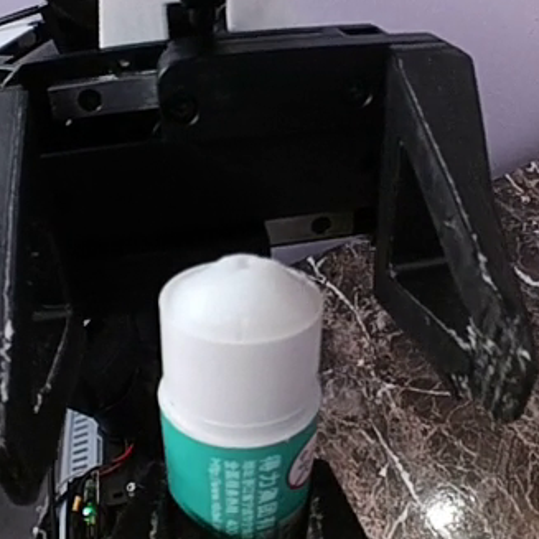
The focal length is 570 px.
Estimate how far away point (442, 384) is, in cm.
46.8
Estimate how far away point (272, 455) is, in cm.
7.0
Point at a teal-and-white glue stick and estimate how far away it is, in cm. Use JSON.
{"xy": [238, 315], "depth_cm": 6.5}
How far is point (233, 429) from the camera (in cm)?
6.8
